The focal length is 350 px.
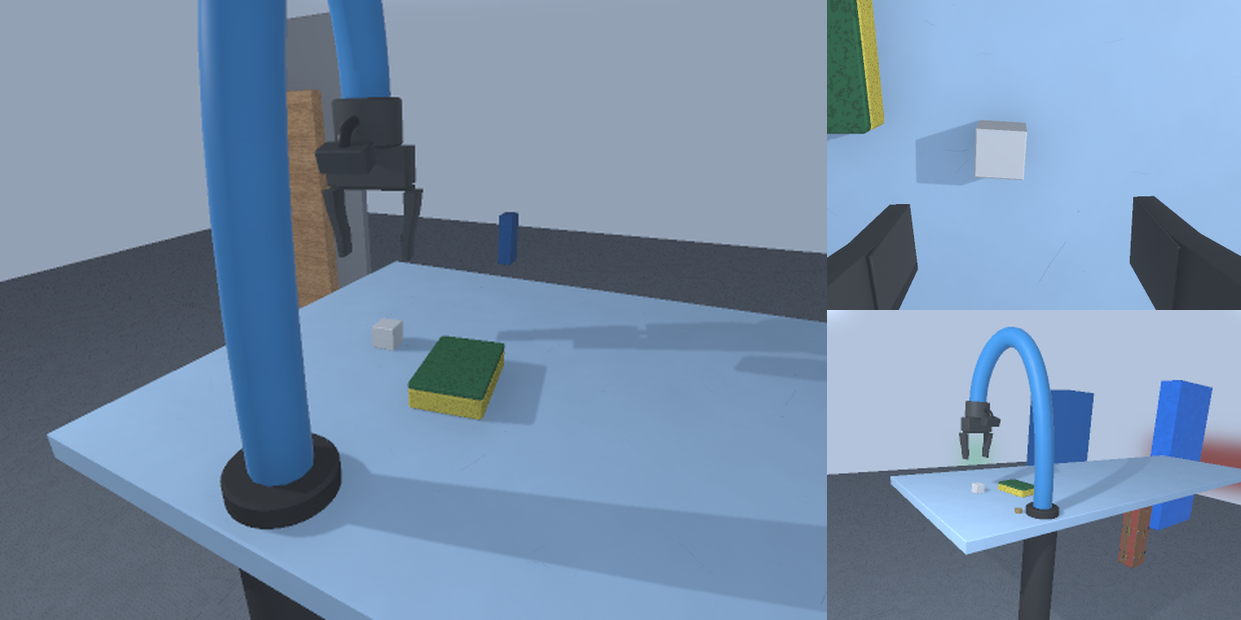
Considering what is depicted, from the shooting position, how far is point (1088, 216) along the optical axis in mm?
236

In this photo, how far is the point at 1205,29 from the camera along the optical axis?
207 mm

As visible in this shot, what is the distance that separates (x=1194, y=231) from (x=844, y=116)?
17.5 centimetres

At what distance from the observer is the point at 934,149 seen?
218mm

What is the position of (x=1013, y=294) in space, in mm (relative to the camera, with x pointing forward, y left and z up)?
(250, 15, -102)

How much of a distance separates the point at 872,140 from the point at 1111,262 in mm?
182

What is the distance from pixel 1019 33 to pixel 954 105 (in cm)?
5.8

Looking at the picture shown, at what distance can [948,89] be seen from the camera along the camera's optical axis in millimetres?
208

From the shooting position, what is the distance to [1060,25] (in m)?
0.202

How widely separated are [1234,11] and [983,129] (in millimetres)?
158

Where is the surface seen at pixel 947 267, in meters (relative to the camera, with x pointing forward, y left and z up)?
(0.241, 0.062, -0.080)

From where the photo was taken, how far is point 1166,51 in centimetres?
20.9

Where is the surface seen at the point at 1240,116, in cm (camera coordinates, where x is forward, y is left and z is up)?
(22.3, -12.7, 2.4)

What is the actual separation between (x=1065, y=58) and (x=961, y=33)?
0.063 m

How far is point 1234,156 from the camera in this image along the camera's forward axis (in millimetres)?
230

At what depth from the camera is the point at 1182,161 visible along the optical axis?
22.9 centimetres

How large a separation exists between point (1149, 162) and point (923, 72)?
6.03 inches

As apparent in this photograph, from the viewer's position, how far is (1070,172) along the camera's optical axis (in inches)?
8.93
